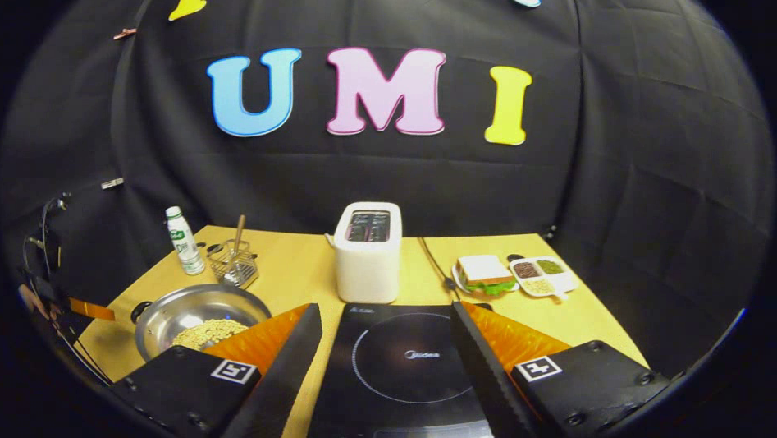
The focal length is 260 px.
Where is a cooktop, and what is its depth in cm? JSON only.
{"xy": [399, 373], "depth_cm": 28.6}
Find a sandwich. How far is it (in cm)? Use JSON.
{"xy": [483, 273], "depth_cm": 52.3}
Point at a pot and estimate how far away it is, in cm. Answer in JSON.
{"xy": [186, 303], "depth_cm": 36.5}
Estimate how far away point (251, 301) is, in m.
0.402
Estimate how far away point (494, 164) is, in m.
0.876
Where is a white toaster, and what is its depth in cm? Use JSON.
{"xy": [367, 250], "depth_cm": 45.0}
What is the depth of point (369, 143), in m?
0.830
